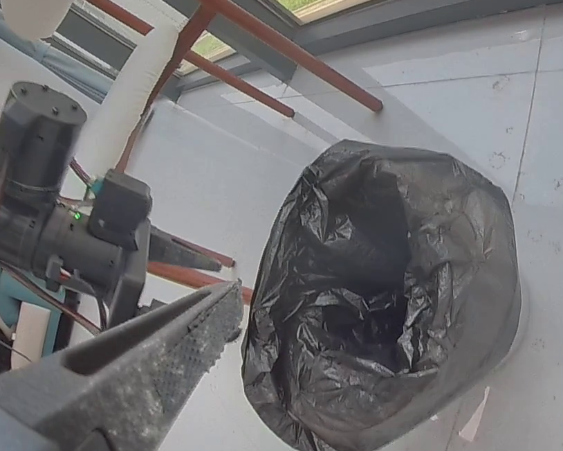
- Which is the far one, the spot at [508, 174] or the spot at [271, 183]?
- the spot at [271, 183]
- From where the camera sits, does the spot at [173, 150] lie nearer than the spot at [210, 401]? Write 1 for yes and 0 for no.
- 0
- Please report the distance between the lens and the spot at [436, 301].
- ~227 millimetres
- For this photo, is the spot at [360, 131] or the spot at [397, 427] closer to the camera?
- the spot at [397, 427]
